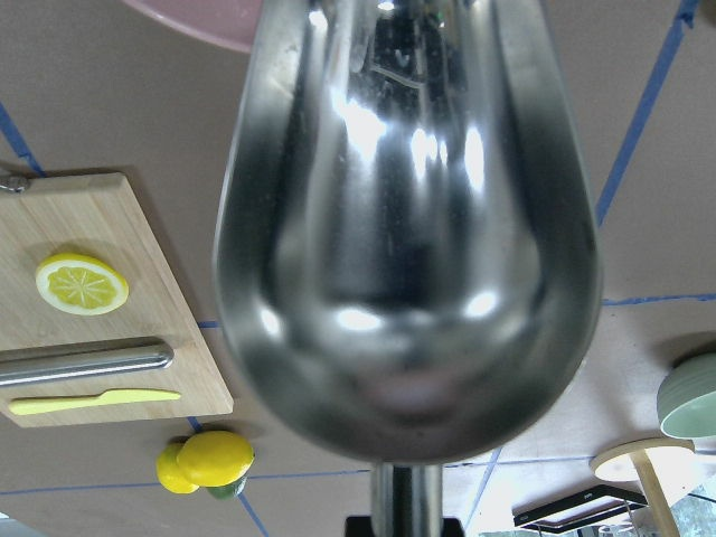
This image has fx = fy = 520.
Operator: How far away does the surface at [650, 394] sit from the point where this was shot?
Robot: 0.633 metres.
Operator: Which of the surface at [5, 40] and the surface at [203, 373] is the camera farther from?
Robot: The surface at [203, 373].
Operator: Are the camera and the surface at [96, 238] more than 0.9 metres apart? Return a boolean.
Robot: False
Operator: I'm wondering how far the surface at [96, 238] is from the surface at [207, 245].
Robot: 0.077 metres.
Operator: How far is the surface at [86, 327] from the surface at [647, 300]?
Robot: 0.508 metres.
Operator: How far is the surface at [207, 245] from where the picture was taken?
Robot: 0.401 metres.
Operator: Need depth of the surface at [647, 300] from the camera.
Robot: 0.486 metres.
